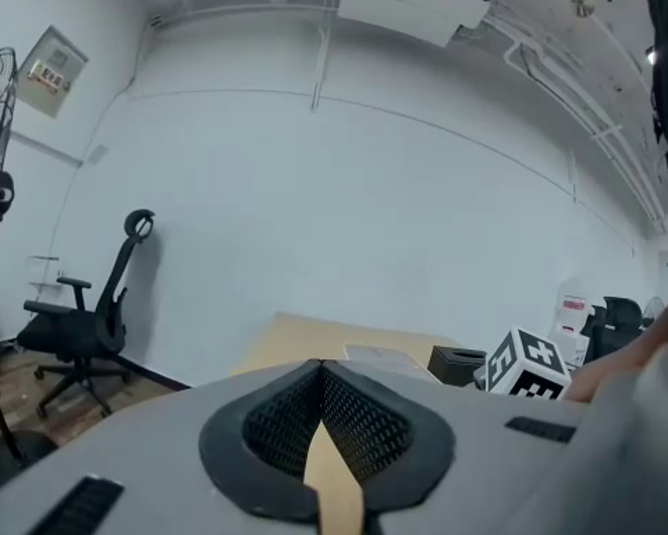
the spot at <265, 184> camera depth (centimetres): 111.0
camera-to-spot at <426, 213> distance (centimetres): 121.3
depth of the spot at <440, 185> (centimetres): 121.9
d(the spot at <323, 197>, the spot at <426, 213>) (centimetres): 63.4
